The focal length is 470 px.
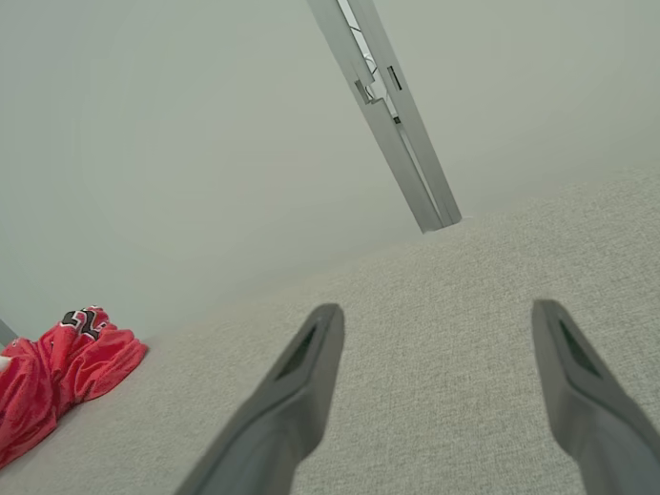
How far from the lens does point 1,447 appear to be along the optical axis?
19.82 inches

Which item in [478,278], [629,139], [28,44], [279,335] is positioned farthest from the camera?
[28,44]

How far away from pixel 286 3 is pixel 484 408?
2.078 ft

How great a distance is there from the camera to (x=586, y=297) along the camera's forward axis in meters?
0.266

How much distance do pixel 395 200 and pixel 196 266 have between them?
0.414 m

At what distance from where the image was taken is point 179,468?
33.8 centimetres

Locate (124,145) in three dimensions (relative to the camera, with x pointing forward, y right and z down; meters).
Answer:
(0.870, -0.336, -0.168)

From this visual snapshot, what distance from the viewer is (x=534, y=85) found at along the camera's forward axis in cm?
64.3

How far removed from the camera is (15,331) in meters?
1.184

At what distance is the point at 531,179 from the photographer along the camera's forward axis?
2.317 ft

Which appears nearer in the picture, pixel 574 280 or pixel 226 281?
pixel 574 280

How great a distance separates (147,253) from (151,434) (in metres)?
0.622

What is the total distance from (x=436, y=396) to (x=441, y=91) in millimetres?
536

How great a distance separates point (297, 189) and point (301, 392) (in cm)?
75.3

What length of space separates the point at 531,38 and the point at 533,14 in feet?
0.095

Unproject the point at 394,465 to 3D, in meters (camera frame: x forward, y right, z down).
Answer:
(0.239, 0.033, 0.115)

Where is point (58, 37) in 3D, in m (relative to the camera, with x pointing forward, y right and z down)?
(0.807, -0.406, -0.317)

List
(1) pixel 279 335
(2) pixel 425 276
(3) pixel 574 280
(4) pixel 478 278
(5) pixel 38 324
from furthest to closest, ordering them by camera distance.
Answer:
(5) pixel 38 324 → (1) pixel 279 335 → (2) pixel 425 276 → (4) pixel 478 278 → (3) pixel 574 280

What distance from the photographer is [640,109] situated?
61.3cm

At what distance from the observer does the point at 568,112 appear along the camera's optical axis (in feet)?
2.114

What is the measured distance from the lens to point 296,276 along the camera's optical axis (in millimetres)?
911

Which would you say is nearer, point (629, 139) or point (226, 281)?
point (629, 139)

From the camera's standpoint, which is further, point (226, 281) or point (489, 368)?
point (226, 281)
